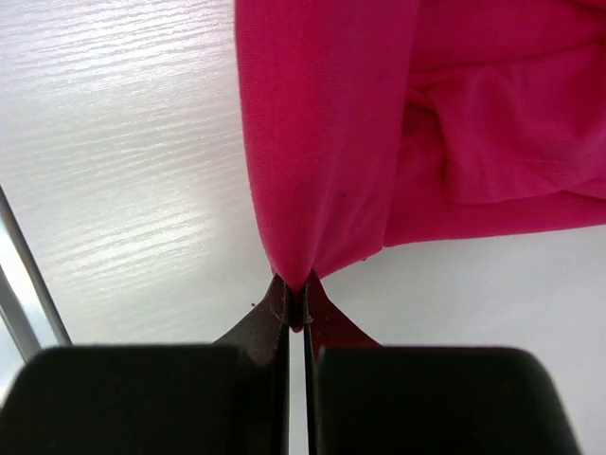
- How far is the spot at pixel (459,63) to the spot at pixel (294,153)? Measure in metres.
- roughly 0.095 m
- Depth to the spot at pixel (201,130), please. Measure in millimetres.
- roughly 170 mm
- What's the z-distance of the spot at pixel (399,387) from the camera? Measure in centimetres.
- roughly 3.2 cm
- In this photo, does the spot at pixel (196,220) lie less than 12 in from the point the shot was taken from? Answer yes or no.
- yes
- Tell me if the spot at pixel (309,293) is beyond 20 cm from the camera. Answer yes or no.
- no
